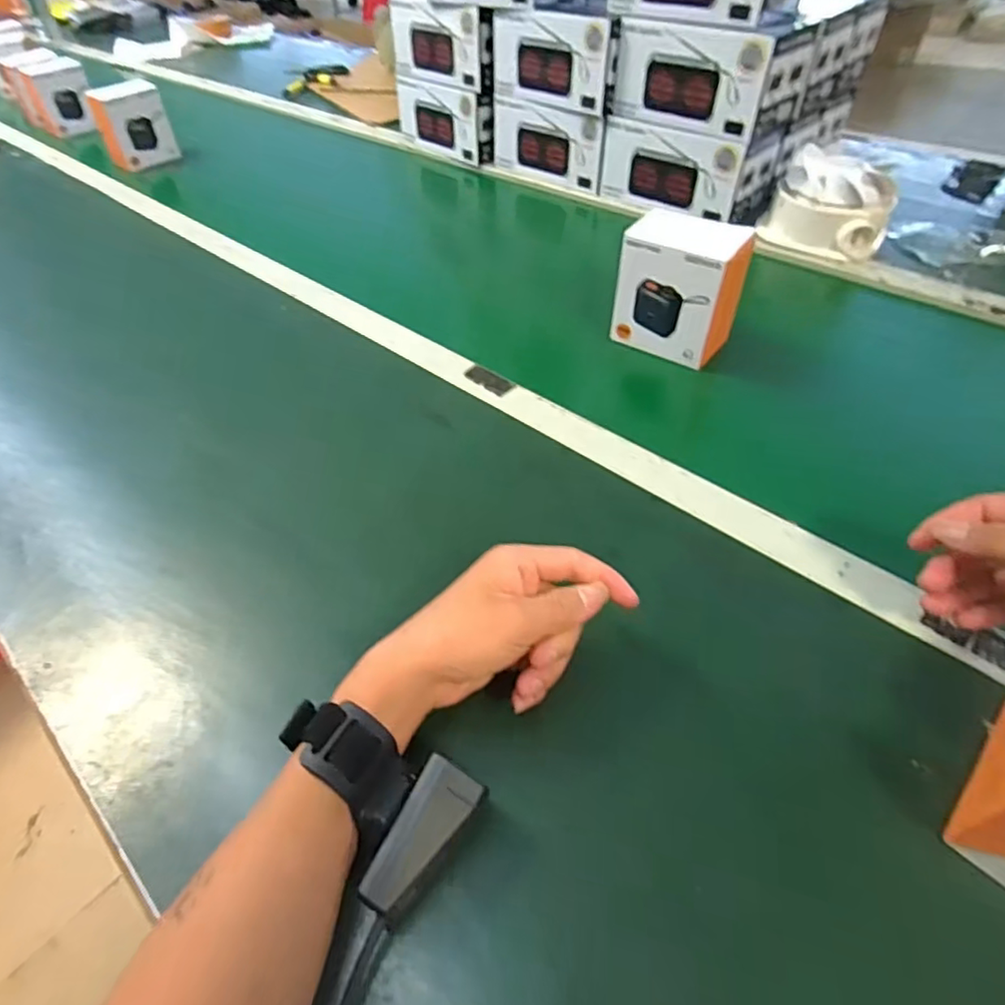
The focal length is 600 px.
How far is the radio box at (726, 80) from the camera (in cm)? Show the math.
Opposite edges: (614, 77), (807, 84)
Real size ≈ 23.3 cm
Apparent size = √((807 − 614)² + (84 − 77)²) = 193 px
Depth = focal length × real size ÷ apparent size = 600 × 23.3 ÷ 193 = 72.4 cm
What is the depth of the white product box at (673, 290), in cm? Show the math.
Opposite edges: (695, 216), (665, 360)
Real size ≈ 14.1 cm
Apparent size = √((695 − 665)² + (360 − 216)²) = 147 px
Depth = focal length × real size ÷ apparent size = 600 × 14.1 ÷ 147 = 57.6 cm
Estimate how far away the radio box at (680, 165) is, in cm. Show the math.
Opposite edges: (602, 153), (777, 183)
Real size ≈ 23.5 cm
Apparent size = √((777 − 602)² + (183 − 153)²) = 178 px
Depth = focal length × real size ÷ apparent size = 600 × 23.5 ÷ 178 = 79.2 cm
